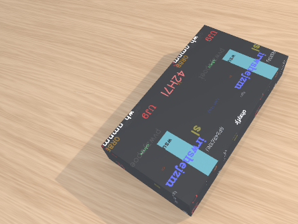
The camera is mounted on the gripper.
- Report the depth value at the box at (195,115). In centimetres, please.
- Approximately 21.9 cm.
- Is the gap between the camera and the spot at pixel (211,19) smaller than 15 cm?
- no
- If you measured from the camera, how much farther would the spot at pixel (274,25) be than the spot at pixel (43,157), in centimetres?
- The spot at pixel (274,25) is farther by 4.0 cm.
